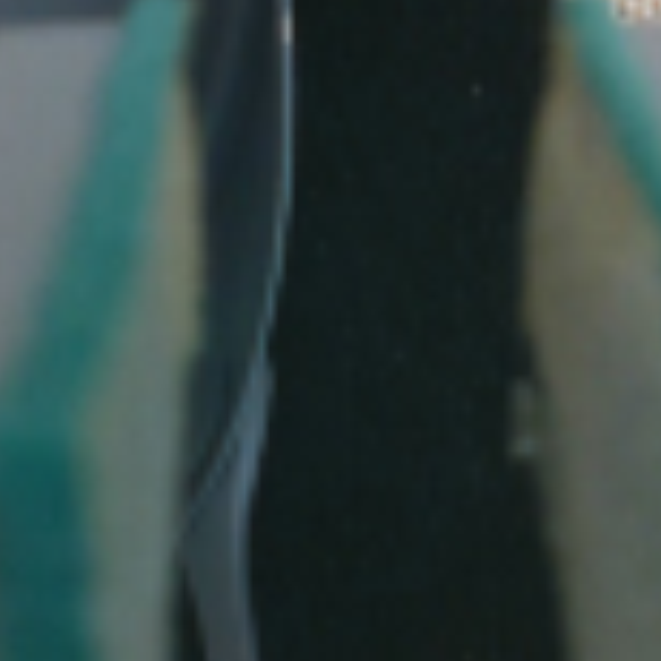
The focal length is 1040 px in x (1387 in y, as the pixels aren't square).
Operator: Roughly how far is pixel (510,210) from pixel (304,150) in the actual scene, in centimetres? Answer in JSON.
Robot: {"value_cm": 3.2}
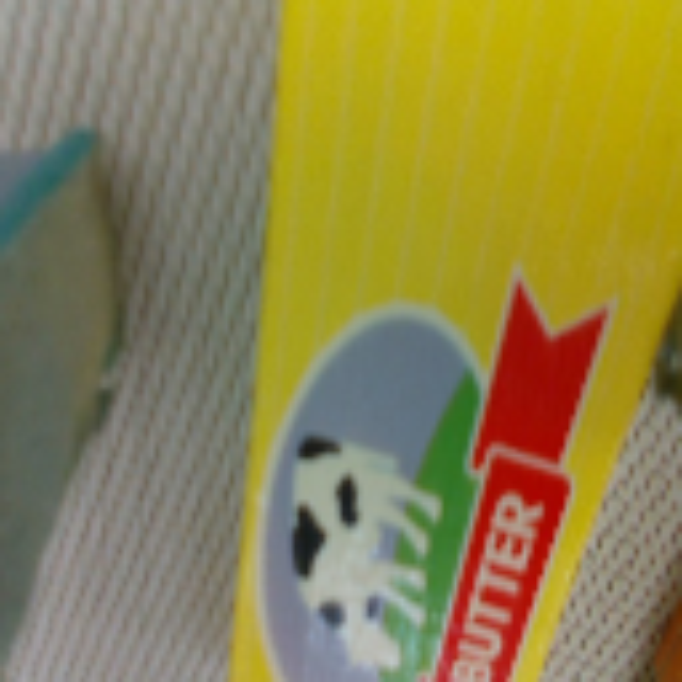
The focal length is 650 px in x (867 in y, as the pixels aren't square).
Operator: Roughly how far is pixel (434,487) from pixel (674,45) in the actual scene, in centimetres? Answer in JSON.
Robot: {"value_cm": 4.5}
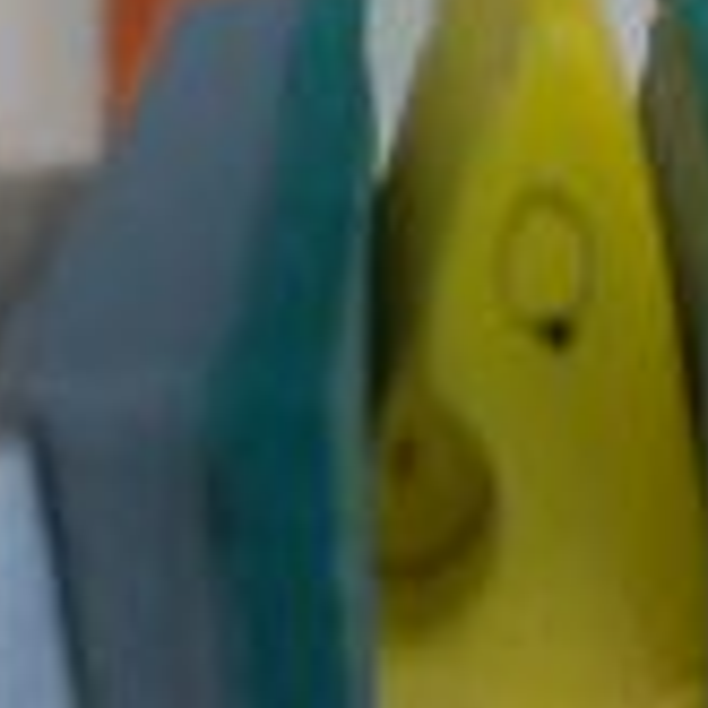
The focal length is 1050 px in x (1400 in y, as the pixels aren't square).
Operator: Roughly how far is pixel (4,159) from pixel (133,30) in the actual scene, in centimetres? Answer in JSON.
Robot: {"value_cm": 3.4}
